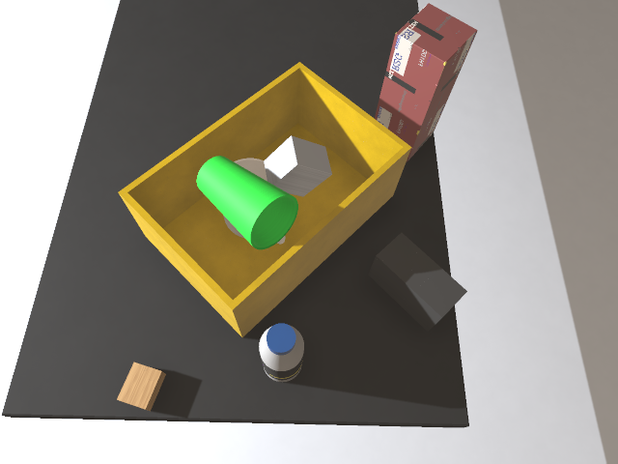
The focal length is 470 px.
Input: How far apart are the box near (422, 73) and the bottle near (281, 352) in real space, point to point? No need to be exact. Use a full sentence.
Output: Taking depth into account, the box near (422, 73) and the bottle near (281, 352) are 0.38 m apart.
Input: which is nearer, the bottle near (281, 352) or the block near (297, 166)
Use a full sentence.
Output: Of the bottle near (281, 352) and the block near (297, 166), the one in front from the camera's view is the bottle.
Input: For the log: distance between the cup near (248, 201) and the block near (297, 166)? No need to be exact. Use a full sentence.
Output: The cup near (248, 201) and the block near (297, 166) are 0.08 m apart.
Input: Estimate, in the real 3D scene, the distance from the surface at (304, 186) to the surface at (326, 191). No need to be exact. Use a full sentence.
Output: The surface at (304, 186) and the surface at (326, 191) sit about 0.10 m from each other.
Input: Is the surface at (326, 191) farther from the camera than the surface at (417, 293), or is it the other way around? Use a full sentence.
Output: Of the pair the surface at (326, 191) and the surface at (417, 293), the one farther out is the surface at (326, 191).
